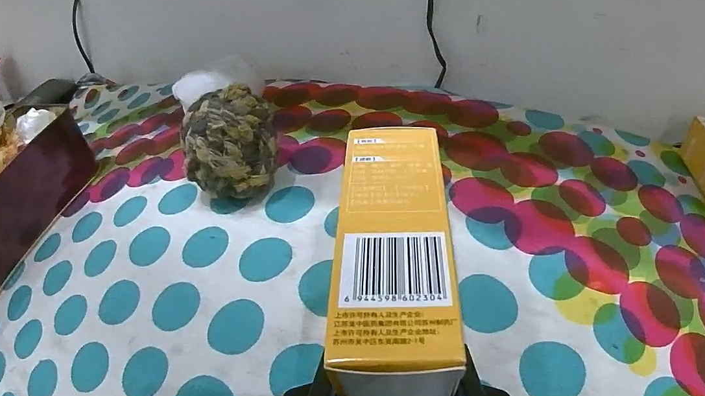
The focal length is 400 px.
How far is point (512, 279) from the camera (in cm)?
14.9
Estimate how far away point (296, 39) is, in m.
0.249
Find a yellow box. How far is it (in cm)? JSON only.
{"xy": [394, 345], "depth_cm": 8.2}
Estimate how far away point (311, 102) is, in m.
0.247
